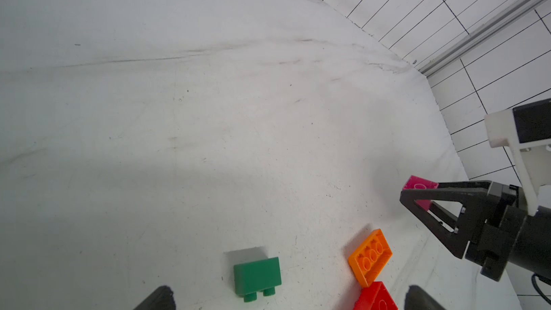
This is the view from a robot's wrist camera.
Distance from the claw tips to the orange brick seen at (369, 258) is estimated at 18.4 centimeters.
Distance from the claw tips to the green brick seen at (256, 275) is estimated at 7.7 centimeters.
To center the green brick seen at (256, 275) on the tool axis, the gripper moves 2.2 centimeters left and 5.2 centimeters down.
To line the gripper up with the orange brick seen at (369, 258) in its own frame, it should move 8.9 centimeters right and 10.8 centimeters down.
